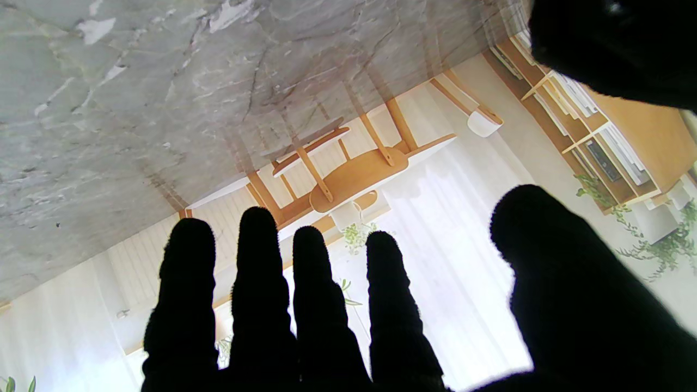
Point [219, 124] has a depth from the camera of 11in.
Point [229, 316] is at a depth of 19in.
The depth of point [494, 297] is 17in.
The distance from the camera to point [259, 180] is 20in.
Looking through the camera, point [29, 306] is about 19in away.
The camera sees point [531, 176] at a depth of 19in.
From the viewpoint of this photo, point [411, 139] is 20in away.
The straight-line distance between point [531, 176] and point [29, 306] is 34in.
